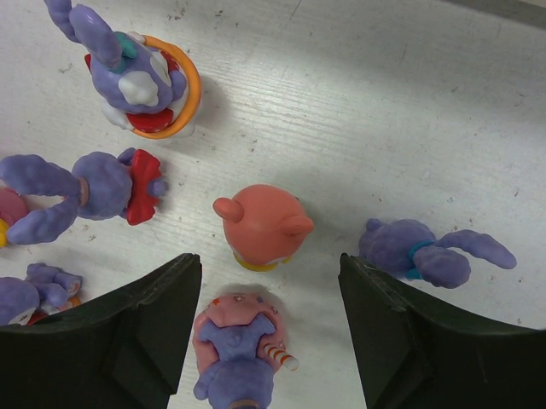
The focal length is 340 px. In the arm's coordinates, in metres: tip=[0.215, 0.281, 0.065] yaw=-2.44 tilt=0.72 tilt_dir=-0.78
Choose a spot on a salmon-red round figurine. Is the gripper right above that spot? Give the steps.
Salmon-red round figurine: at (268, 225)
Where the gripper would land: (264, 245)
Gap right in the image: about 0.001 m
Gap up in the image: about 0.009 m
Image right, in the arm's axes = (cos(yaw), sin(yaw)) = (cos(-2.44), sin(-2.44)) = (-0.764, -0.645)
Image up, in the arm's axes = (-sin(yaw), cos(yaw)) = (0.645, -0.764)
Move = gap right * image right + gap up * image up = 0.001 * (-0.764, -0.645) + 0.009 * (0.645, -0.764) = (0.005, -0.008) m
Target = tip + move = (0.215, 0.281) + (0.005, -0.008) = (0.220, 0.273) m
Distance to move = sqrt(0.005^2 + (-0.008)^2) = 0.009 m
Lined up (within 0.02 m)? 0.009 < 0.02, so yes
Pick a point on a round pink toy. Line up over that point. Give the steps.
Round pink toy: at (14, 209)
Where the gripper would land: (264, 245)
Gap right in the image: about -0.162 m
Gap up in the image: about 0.006 m
Image right, in the arm's axes = (cos(yaw), sin(yaw)) = (cos(-2.44), sin(-2.44)) = (-0.764, -0.645)
Image up, in the arm's axes = (-sin(yaw), cos(yaw)) = (0.645, -0.764)
Move = gap right * image right + gap up * image up = -0.162 * (-0.764, -0.645) + 0.006 * (0.645, -0.764) = (0.128, 0.100) m
Target = tip + move = (0.215, 0.281) + (0.128, 0.100) = (0.343, 0.381) m
Distance to move = sqrt(0.128^2 + 0.100^2) = 0.162 m
Already lined up (within 0.02 m)? 0.162 >= 0.02, so no
